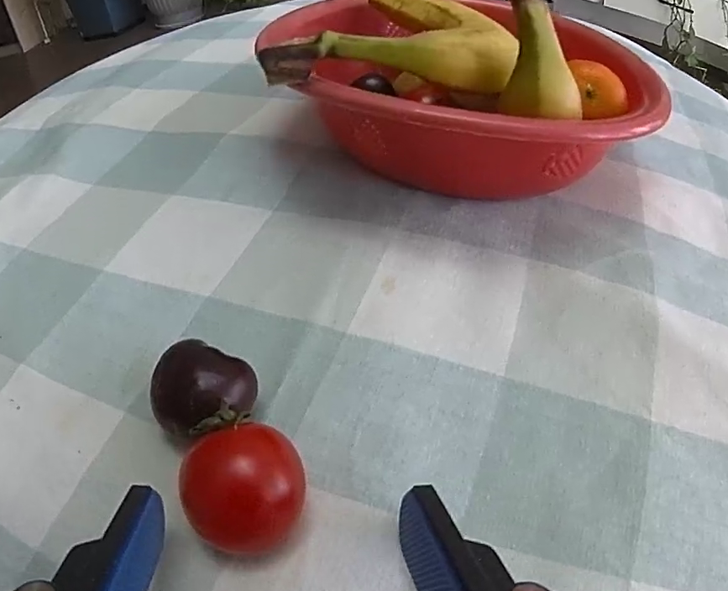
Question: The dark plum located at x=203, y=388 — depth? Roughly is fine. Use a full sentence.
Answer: From where the picture was taken, the dark plum located at x=203, y=388 is about 131 mm away.

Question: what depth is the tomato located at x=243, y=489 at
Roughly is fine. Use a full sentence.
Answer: The camera depth at the tomato located at x=243, y=489 is 107 mm.

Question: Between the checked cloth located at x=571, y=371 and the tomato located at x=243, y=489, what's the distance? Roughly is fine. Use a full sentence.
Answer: Between the checked cloth located at x=571, y=371 and the tomato located at x=243, y=489, the distance is 110 mm.

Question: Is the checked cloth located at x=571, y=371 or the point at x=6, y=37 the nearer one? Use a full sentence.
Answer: Of the point at x=6, y=37 and the checked cloth located at x=571, y=371, the one nearer the lens is the checked cloth located at x=571, y=371.

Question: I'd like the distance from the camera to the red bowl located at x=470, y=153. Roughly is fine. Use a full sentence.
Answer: Relative to the camera, the red bowl located at x=470, y=153 sits at a depth of 180 mm.

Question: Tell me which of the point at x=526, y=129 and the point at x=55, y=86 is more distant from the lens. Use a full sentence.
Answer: In this photo, of the point at x=526, y=129 and the point at x=55, y=86, the more distant one is the point at x=55, y=86.

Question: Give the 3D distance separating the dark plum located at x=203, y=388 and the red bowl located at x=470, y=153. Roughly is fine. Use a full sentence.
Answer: Going straight from the dark plum located at x=203, y=388 to the red bowl located at x=470, y=153 covers 123 mm.

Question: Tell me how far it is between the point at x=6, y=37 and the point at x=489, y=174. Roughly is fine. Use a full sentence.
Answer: The straight-line distance between the point at x=6, y=37 and the point at x=489, y=174 is 3385 mm.

